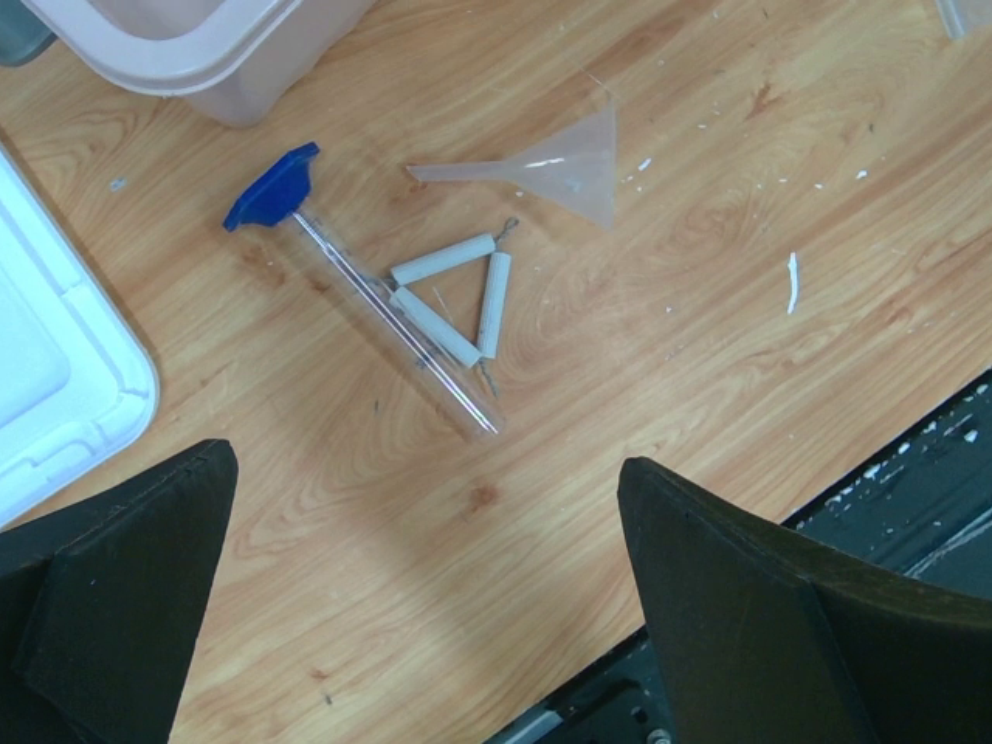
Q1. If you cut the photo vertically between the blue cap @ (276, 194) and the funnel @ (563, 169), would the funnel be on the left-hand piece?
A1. no

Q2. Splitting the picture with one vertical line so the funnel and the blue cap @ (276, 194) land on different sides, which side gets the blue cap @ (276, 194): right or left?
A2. left

